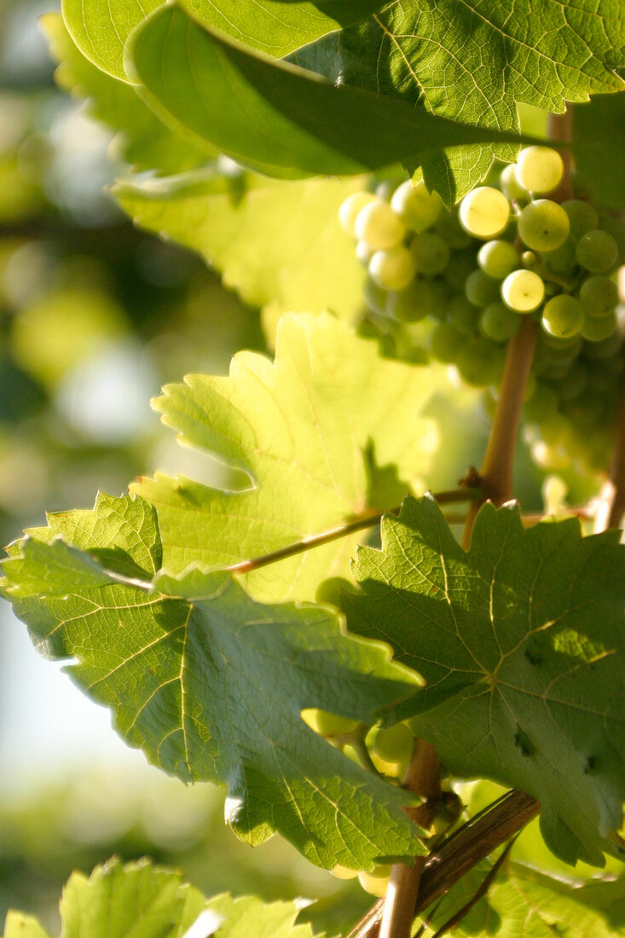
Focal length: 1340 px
[request] Estimate how far from the lens the brown vine stem @ (343,532) is. [millimetres]
[reply] 353
[request] how wide the brown vine stem @ (343,532) is in millimetres?
[reply] 3
